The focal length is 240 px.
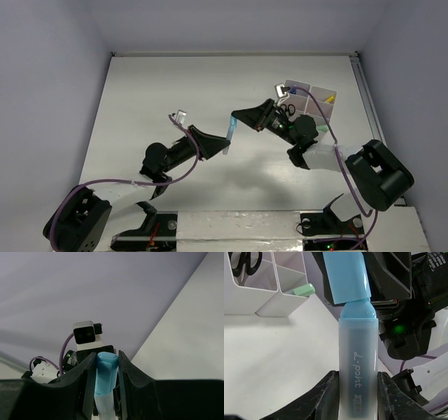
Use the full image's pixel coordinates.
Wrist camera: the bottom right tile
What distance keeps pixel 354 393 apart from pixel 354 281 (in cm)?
6.4

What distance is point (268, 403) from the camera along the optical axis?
0.360m

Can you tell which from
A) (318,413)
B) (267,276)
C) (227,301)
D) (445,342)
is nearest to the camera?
(318,413)

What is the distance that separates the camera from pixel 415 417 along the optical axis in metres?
0.072

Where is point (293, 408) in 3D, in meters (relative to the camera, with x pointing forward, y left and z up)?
(0.088, 0.015, -0.027)

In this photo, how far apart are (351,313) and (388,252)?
0.206 ft

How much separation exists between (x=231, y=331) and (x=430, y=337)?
0.307m

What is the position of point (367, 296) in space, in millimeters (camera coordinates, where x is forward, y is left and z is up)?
(132, -18, 22)

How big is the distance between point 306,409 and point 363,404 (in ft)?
0.196

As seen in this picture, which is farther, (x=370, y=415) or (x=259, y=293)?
(x=259, y=293)

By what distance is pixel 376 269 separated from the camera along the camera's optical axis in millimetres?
146

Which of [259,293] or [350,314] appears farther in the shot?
[259,293]

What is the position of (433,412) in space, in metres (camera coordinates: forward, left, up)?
(0.787, -0.347, -0.270)

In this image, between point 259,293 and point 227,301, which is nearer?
point 227,301

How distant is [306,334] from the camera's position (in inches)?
22.09

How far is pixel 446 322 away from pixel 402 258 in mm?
170

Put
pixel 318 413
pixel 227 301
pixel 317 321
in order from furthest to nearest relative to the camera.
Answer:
pixel 317 321
pixel 227 301
pixel 318 413

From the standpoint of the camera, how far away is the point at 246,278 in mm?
407

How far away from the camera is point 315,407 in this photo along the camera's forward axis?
0.292 ft

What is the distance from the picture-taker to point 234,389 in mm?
333

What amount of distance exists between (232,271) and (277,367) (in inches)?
6.52

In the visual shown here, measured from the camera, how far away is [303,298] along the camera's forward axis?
50.0cm

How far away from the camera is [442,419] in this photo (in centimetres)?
3.2
